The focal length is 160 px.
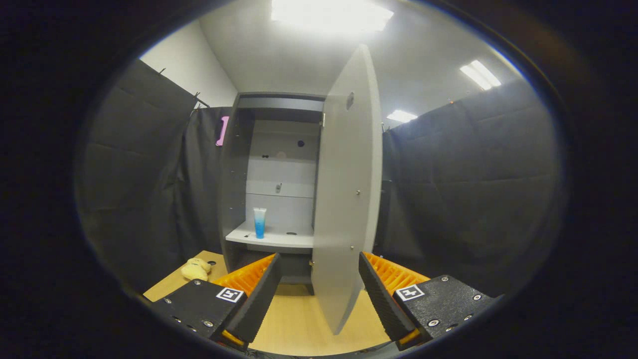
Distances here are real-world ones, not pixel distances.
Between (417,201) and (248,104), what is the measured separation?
1156 mm

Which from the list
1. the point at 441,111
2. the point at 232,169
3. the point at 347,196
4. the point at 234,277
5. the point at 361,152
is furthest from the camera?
the point at 441,111

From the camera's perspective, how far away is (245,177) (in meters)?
0.737

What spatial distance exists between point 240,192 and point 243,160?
0.554ft

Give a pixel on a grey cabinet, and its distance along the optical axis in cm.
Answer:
(234, 199), 60.7 cm

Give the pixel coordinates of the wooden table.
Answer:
(299, 319)

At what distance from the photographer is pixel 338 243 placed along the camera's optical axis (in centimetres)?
29.5

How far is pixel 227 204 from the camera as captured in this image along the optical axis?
1.736ft

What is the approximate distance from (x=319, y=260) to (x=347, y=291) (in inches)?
9.31

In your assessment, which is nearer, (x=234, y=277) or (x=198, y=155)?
(x=234, y=277)

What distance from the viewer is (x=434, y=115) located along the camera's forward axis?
2.710ft

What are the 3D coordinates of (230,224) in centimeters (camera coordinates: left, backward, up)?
(36.5, -55.8, -17.5)

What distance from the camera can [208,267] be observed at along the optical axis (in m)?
0.559

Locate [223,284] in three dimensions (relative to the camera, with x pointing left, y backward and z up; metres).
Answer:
(0.067, -0.074, -0.076)

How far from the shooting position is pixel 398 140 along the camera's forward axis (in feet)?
4.055

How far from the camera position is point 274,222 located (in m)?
0.790

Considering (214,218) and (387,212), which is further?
(387,212)

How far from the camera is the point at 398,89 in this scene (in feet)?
5.823

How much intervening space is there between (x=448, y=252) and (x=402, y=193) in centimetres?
62.8

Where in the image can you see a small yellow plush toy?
[196, 269]
